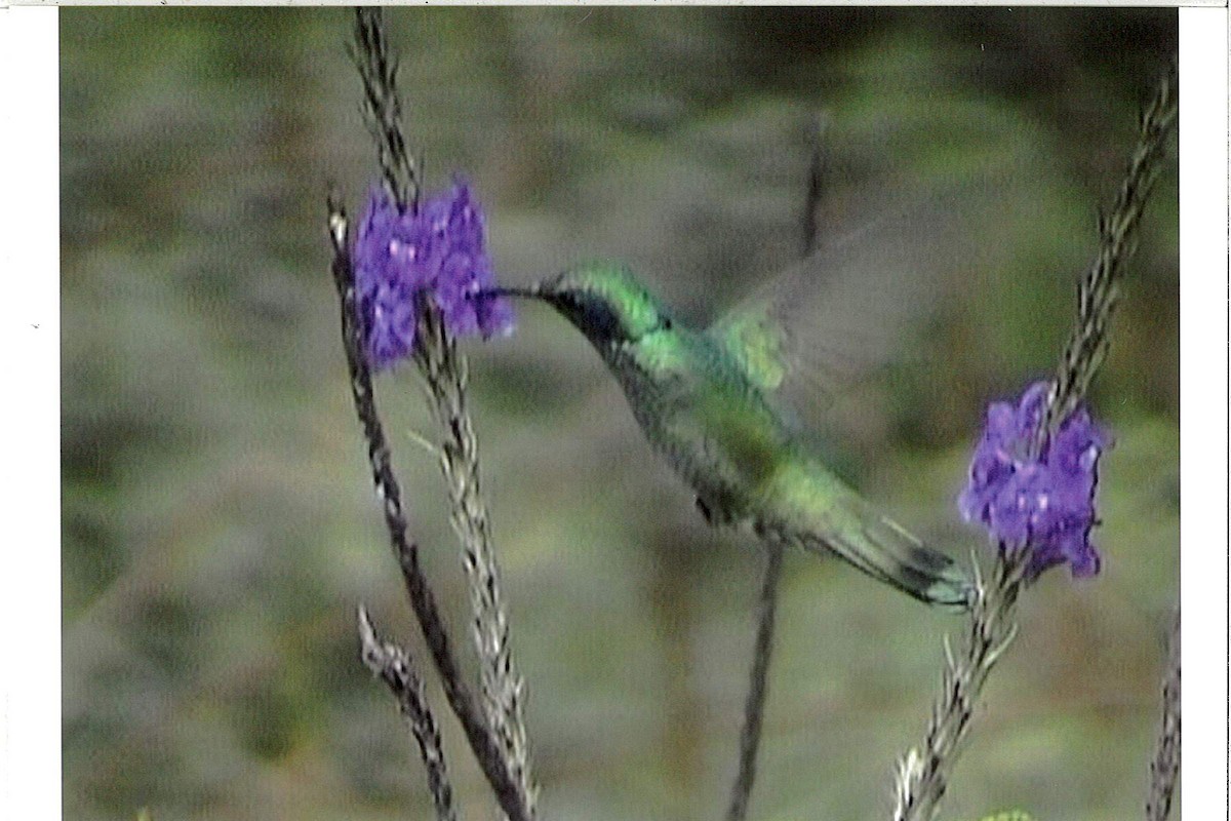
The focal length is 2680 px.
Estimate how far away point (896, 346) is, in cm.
43.2
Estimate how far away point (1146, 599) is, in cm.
43.4
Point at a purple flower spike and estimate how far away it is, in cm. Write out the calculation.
Position in the image: (1036, 482)
Edges: (1020, 399), (1073, 574)
Apparent size = √((1073 − 1020)² + (574 − 399)²) = 183 px
Real size ≈ 2.9 cm
Depth = focal length × real size / apparent size = 2680 × 2.9 / 183 = 42.5 cm
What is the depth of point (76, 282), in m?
0.425
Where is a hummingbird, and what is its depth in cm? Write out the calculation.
Position in the image: (738, 427)
Edges: (564, 272), (962, 609)
Apparent size = √((962 − 564)² + (609 − 272)²) = 522 px
Real size ≈ 8.3 cm
Depth = focal length × real size / apparent size = 2680 × 8.3 / 522 = 42.6 cm
